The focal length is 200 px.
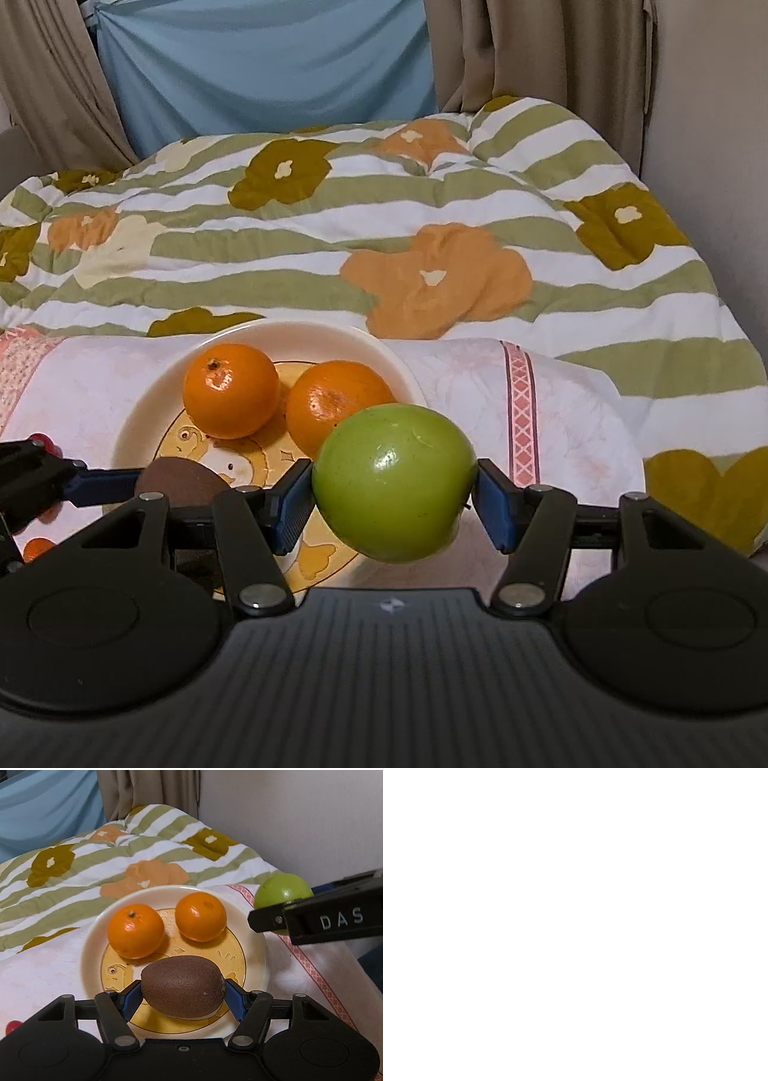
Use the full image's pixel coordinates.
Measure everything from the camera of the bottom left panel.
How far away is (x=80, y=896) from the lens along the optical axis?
0.556 meters

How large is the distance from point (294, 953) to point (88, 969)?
246 millimetres

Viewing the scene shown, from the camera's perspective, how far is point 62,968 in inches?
8.06

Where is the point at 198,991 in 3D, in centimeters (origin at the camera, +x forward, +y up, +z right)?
(12.5, -4.3, 0.5)

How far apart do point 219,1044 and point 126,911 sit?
16.8cm

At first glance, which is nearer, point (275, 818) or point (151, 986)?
point (151, 986)

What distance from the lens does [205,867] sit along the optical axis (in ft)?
2.176

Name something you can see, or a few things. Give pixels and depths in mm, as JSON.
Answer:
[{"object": "cream plate", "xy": [257, 939], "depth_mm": 207}, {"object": "wall", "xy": [294, 805], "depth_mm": 648}, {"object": "apple", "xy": [281, 894], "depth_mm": 141}, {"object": "brown kiwi", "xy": [183, 987], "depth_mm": 125}]

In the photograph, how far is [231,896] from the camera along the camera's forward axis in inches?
11.77

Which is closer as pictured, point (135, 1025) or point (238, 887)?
point (135, 1025)

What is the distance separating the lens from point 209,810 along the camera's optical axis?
1.152 metres

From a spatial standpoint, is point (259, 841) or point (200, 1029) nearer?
point (200, 1029)

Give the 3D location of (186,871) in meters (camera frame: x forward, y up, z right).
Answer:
(0.644, 0.180, -0.016)

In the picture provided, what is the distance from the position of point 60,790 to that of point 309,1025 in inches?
58.02

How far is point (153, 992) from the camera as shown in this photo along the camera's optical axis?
0.425 feet

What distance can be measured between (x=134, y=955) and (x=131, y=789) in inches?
41.91

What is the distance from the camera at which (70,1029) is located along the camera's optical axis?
2.25 inches

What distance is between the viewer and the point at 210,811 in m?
1.148
